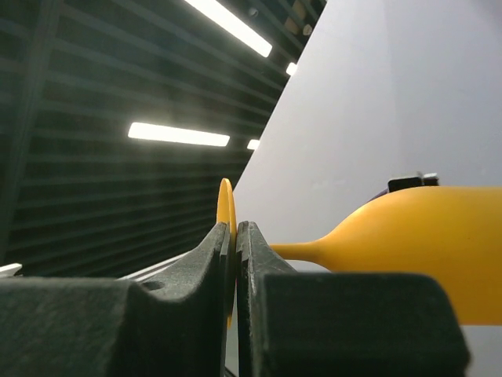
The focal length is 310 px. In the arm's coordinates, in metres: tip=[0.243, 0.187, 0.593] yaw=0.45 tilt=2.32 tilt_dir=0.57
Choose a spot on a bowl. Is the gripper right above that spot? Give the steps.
Bowl: at (427, 251)
Going straight down, the gripper lands at: (234, 226)
Gap right in the image ≈ 0.051 m
Gap up in the image ≈ 0.001 m
Image right, in the arm's axes = (cos(yaw), sin(yaw)) = (cos(0.45), sin(0.45)) = (0.900, 0.435)
Image up, in the arm's axes = (-sin(yaw), cos(yaw)) = (-0.435, 0.900)
Move = gap right × image right + gap up × image up = 0.051 × (0.900, 0.435) + 0.001 × (-0.435, 0.900) = (0.045, 0.023) m
New position = tip + move = (0.243, 0.187) + (0.045, 0.023) = (0.288, 0.210) m
Length of the move = √(0.045² + 0.023²) = 0.051 m
Lined up (within 0.02 m)? 0.051 ≥ 0.02, so no
